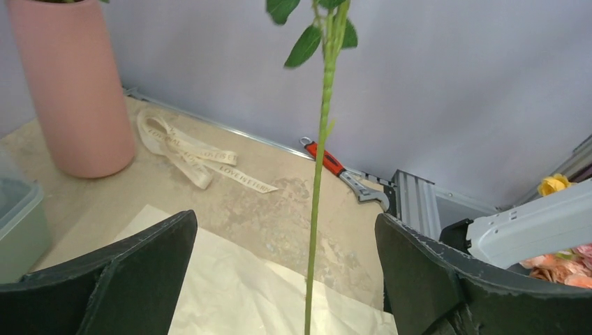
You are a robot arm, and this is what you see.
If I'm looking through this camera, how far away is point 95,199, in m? 0.481 metres
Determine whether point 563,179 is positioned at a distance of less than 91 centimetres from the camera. yes
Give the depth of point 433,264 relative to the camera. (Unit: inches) 3.3 inches
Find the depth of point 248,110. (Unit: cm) 71.2 centimetres
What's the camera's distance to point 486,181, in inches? 27.8 inches
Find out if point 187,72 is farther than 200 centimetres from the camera no
